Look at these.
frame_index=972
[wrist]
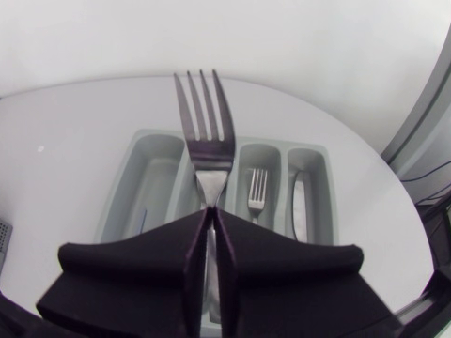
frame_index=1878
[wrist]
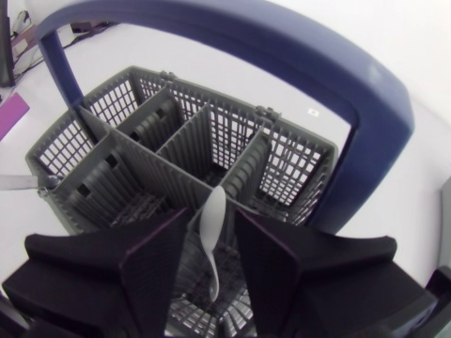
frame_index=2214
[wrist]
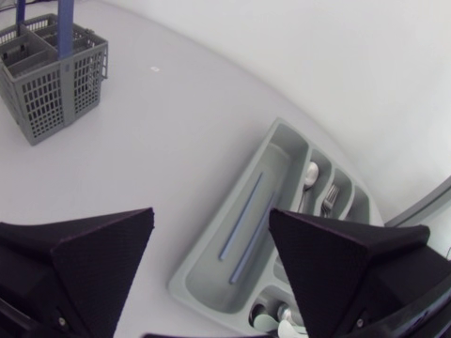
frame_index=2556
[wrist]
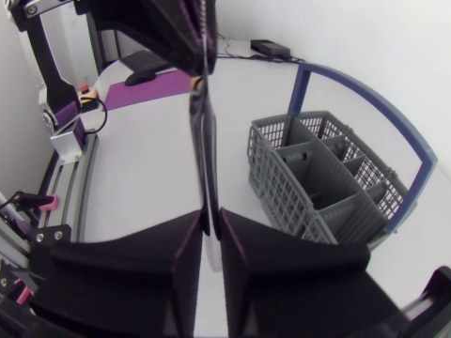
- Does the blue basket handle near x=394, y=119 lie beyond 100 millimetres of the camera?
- Yes.
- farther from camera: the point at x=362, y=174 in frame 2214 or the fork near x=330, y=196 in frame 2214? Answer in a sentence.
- Between the point at x=362, y=174 in frame 2214 and the fork near x=330, y=196 in frame 2214, the greater distance from the camera belongs to the point at x=362, y=174 in frame 2214.
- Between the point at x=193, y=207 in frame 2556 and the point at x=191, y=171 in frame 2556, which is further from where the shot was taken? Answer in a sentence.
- Between the point at x=191, y=171 in frame 2556 and the point at x=193, y=207 in frame 2556, the one lying at greater depth is the point at x=191, y=171 in frame 2556.
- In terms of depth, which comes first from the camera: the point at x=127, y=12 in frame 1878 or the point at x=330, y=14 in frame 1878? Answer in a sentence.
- The nearer to the camera, of the point at x=127, y=12 in frame 1878 and the point at x=330, y=14 in frame 1878, is the point at x=127, y=12 in frame 1878.
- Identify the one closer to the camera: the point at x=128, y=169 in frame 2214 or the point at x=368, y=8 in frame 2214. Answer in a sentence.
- Of the point at x=368, y=8 in frame 2214 and the point at x=128, y=169 in frame 2214, the one nearer the lens is the point at x=128, y=169 in frame 2214.
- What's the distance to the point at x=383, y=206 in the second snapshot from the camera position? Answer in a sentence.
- The scene depth at the point at x=383, y=206 in the second snapshot is 234 millimetres.
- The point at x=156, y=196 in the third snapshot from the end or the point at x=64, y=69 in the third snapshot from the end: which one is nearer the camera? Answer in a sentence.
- For the point at x=156, y=196 in the third snapshot from the end versus the point at x=64, y=69 in the third snapshot from the end, closer to the camera is the point at x=64, y=69 in the third snapshot from the end.
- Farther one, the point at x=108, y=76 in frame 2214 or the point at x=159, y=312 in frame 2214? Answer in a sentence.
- Checking the point at x=108, y=76 in frame 2214 against the point at x=159, y=312 in frame 2214, the farther from the camera turns out to be the point at x=108, y=76 in frame 2214.
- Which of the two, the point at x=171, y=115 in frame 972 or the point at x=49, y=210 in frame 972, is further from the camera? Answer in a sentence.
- Measured from the camera, the farther of the point at x=171, y=115 in frame 972 and the point at x=49, y=210 in frame 972 is the point at x=171, y=115 in frame 972.
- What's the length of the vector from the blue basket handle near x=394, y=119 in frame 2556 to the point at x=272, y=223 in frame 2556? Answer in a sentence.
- Measured point to point, the blue basket handle near x=394, y=119 in frame 2556 and the point at x=272, y=223 in frame 2556 are 218 millimetres apart.
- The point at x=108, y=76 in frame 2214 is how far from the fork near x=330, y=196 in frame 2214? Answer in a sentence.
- A string stretched from the fork near x=330, y=196 in frame 2214 to the point at x=108, y=76 in frame 2214 would measure 518 millimetres.
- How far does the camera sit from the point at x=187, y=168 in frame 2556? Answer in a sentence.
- From the lens, the point at x=187, y=168 in frame 2556 is about 397 millimetres away.
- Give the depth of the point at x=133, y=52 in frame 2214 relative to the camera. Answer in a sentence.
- The distance from the camera to the point at x=133, y=52 in frame 2214 comes out to 443 millimetres.
